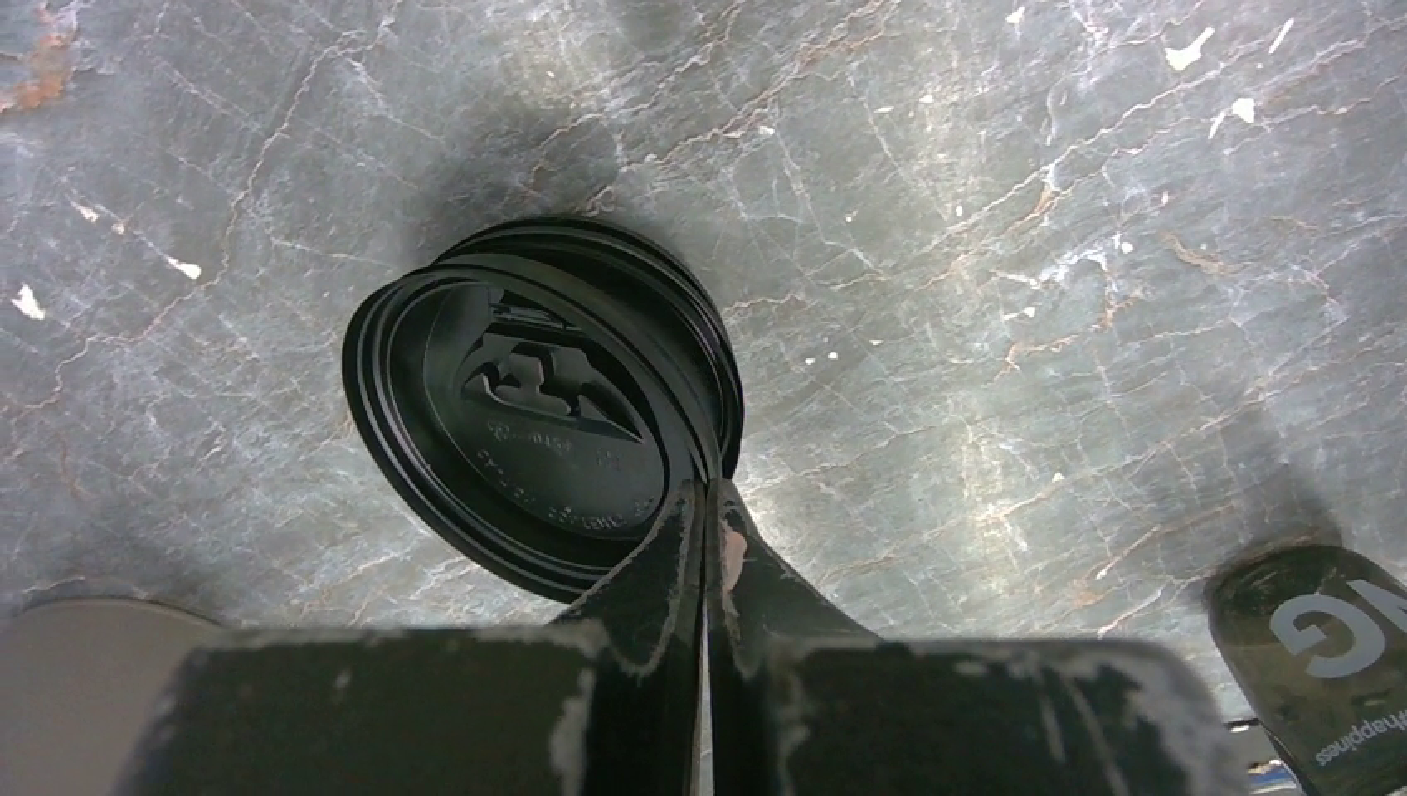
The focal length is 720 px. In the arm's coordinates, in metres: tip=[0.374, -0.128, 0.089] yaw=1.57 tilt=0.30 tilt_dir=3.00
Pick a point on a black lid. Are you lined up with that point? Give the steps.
Black lid: at (545, 390)
Where the gripper would land: (700, 401)
Offset right in the image ≈ -0.039 m
Offset up in the image ≈ -0.001 m
Image right, in the arm's axes = (cos(yaw), sin(yaw)) = (cos(1.57), sin(1.57)) = (0.001, 1.000)
Image up, in the arm's axes = (-sin(yaw), cos(yaw)) = (-1.000, 0.001)
Move = offset right * image right + offset up * image up = -0.039 * (0.001, 1.000) + (-0.001) * (-1.000, 0.001) = (0.001, -0.039) m
Goal = tip + move = (0.374, -0.128) + (0.001, -0.039) = (0.375, -0.167) m
Length of the move = sqrt(0.001^2 + (-0.039)^2) = 0.039 m
Lined up (within 0.02 m)? 0.039 >= 0.02, so no
